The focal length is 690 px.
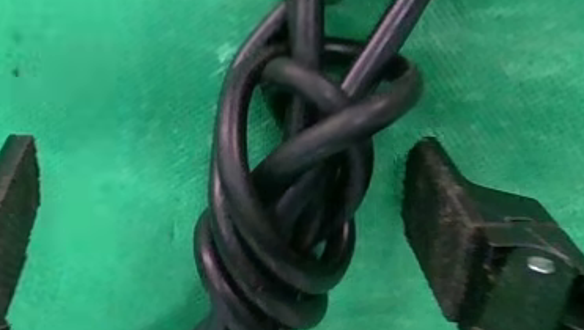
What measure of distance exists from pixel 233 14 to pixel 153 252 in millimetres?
67

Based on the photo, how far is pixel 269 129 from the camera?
0.171 metres

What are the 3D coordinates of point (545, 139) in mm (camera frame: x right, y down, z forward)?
(60, -7, 176)

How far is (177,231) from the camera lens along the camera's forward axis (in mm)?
181

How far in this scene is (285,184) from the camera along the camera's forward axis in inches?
5.76

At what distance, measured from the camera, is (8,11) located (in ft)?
0.555

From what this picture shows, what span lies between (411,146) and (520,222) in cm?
4.4

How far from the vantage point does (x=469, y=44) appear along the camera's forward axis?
0.171m

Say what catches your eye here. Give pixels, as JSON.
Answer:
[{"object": "power cord", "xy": [299, 175]}]

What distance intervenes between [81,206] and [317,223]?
6.8 cm

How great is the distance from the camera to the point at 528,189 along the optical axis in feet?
0.586

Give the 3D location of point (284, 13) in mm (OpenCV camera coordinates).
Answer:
(-2, -35, 157)

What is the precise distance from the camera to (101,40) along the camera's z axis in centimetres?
17.0

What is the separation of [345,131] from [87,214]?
8.0 cm

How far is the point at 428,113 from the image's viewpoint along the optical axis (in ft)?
0.574
